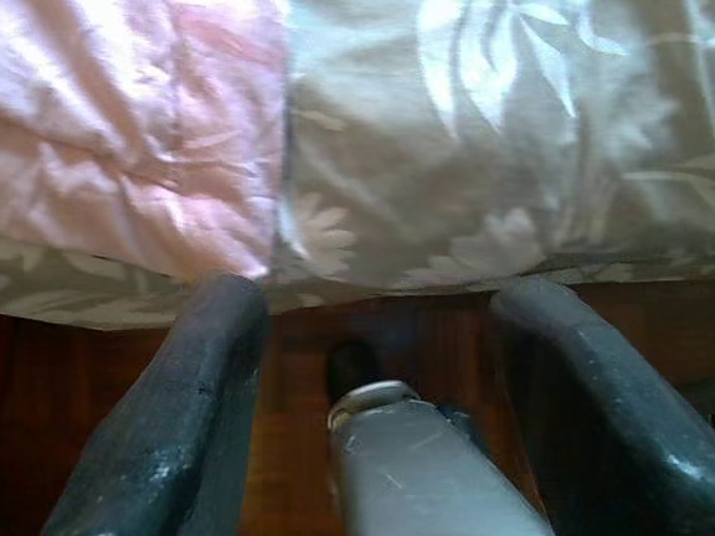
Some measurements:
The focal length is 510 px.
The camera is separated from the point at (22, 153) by 22.2 cm.
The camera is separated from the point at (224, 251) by 23.8 cm.
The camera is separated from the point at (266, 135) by 23.0 cm.
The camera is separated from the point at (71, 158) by 22.3 cm.
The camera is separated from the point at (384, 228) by 27.0 cm.
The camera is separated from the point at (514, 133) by 25.0 cm.
